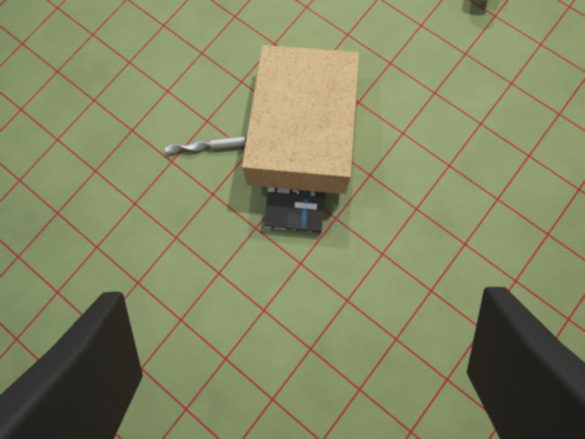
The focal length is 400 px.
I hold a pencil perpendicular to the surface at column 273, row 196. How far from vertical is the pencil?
0 deg
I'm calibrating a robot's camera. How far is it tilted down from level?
79 deg
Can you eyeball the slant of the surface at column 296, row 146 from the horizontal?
8 deg
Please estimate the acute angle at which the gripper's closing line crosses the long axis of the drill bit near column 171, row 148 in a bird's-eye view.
4 deg
